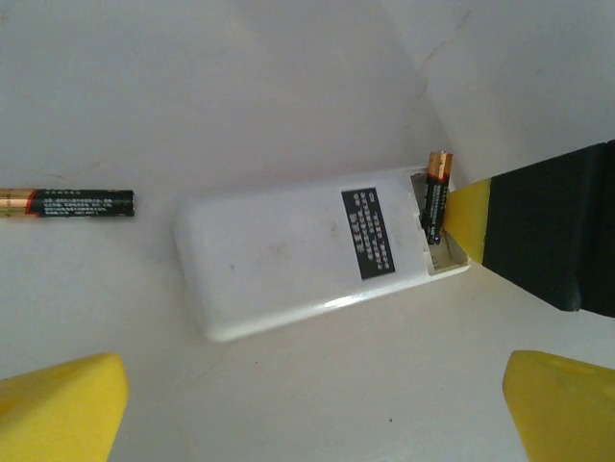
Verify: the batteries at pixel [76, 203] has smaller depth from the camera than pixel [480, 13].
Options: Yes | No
Yes
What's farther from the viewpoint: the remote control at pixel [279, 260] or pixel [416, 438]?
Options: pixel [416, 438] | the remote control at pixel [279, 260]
pixel [416, 438]
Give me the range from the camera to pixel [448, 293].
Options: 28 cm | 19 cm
19 cm
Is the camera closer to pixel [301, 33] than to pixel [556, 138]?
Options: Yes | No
Yes
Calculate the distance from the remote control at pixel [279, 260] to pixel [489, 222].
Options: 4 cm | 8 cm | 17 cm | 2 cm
8 cm
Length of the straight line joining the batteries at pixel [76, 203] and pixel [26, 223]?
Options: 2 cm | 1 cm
2 cm
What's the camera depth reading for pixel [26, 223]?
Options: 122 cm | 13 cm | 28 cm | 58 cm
13 cm
